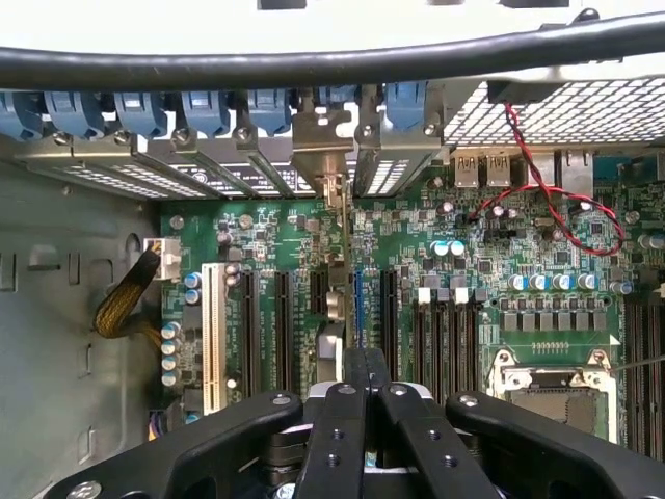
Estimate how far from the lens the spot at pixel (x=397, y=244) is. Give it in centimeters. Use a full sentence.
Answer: From the viewpoint of this photo, the spot at pixel (x=397, y=244) is 24.2 cm away.
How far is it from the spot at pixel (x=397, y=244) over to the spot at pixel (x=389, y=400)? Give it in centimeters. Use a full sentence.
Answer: The straight-line distance between the spot at pixel (x=397, y=244) and the spot at pixel (x=389, y=400) is 14.2 cm.
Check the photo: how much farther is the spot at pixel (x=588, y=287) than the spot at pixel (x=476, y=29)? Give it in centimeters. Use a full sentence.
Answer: From the viewpoint, the spot at pixel (x=588, y=287) is farther than the spot at pixel (x=476, y=29) by approximately 13.9 cm.
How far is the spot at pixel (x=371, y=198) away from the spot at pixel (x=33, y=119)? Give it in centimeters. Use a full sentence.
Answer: In the real scene, the spot at pixel (x=371, y=198) and the spot at pixel (x=33, y=119) are separated by 16.5 cm, point to point.
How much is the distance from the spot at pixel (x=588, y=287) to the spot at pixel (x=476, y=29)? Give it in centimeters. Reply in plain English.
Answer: Straight-line distance, the spot at pixel (x=588, y=287) to the spot at pixel (x=476, y=29): 19.3 cm.
